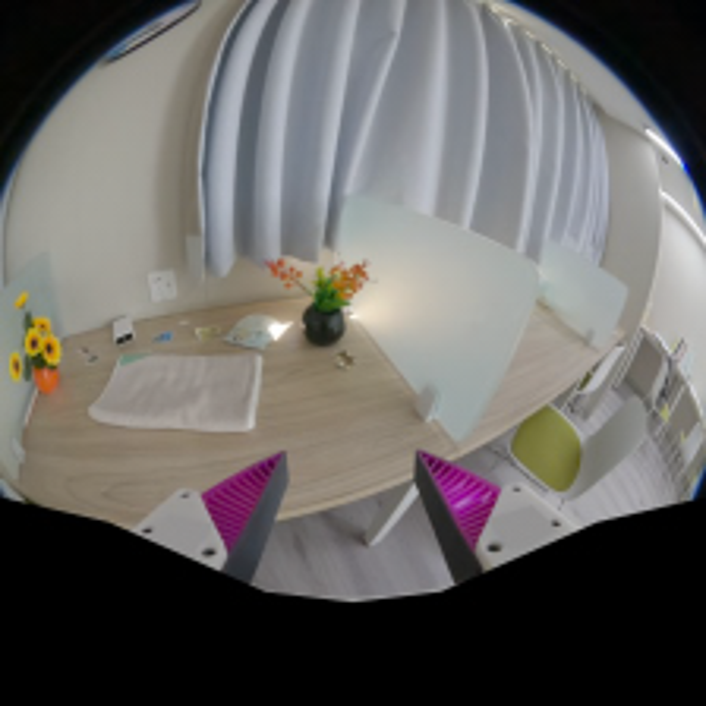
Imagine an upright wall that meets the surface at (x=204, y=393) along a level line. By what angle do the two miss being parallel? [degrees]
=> 86
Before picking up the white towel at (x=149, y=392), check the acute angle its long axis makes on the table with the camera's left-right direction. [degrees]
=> 11
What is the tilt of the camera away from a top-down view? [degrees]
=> 54
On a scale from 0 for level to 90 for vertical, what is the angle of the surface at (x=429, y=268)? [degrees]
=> 87
